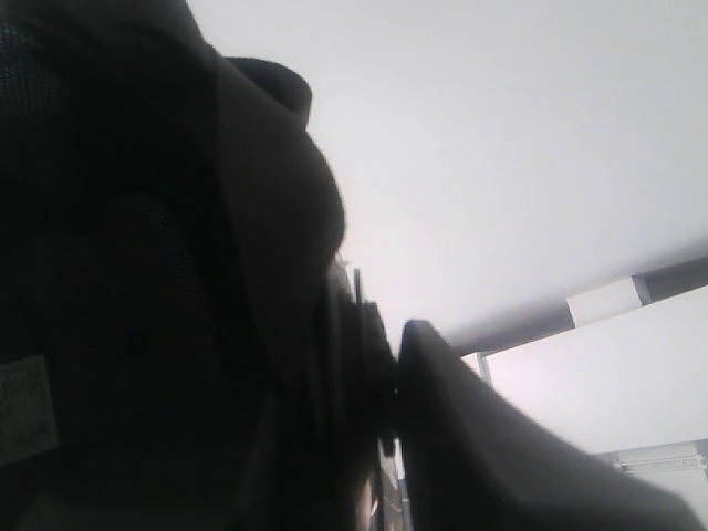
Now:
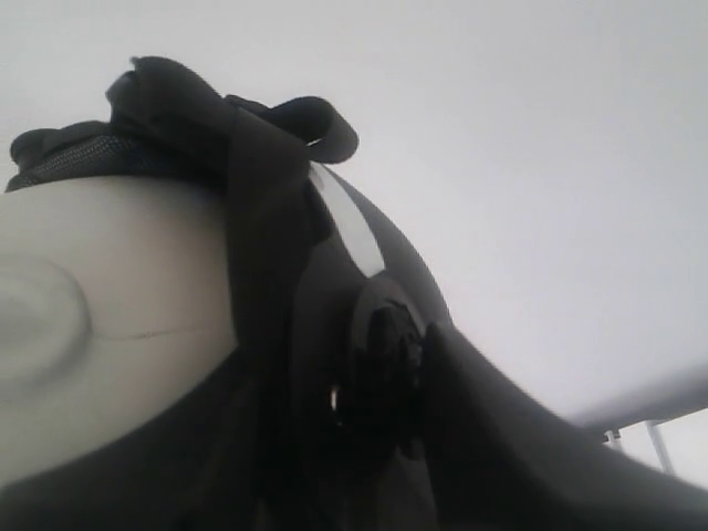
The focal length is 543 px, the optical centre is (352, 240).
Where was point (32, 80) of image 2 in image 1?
out of view
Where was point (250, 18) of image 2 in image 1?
out of view
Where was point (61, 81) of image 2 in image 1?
out of view
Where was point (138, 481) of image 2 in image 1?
on the gripper
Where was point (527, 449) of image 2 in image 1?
on the gripper
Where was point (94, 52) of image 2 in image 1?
out of view
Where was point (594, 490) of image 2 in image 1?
on the gripper
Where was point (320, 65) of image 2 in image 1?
out of view
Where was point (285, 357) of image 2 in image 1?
on the gripper
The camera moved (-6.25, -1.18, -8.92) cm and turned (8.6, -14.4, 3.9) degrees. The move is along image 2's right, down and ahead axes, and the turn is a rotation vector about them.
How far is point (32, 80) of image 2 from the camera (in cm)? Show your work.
Same point in image 1: out of view, so can't triangulate
Depth by eye: about 51.0 cm
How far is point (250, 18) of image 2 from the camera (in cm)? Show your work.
Same point in image 1: out of view, so can't triangulate
Depth by eye: about 47.0 cm
